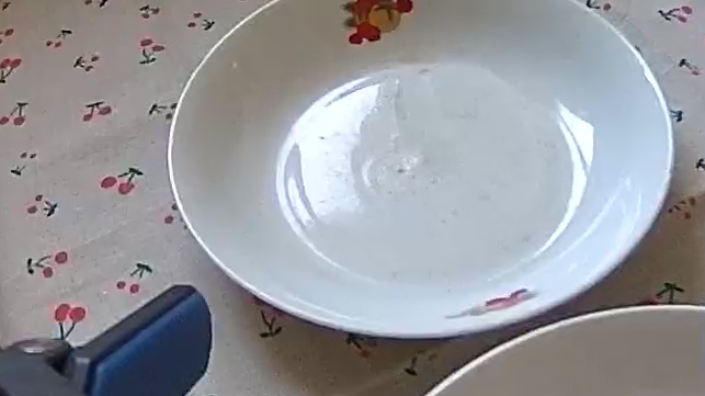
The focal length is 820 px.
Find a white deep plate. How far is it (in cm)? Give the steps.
Position in the image: (401, 150)
Edge pixels: (169, 151), (671, 151)
Size in pixels = 671 - 169 = 502 px
Actual size ≈ 17.7 cm
Depth = focal length * actual size / size in pixels = 820 * 17.7 / 502 = 28.9 cm
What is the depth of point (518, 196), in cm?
30.0
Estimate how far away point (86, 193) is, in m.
0.298
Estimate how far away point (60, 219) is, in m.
0.289
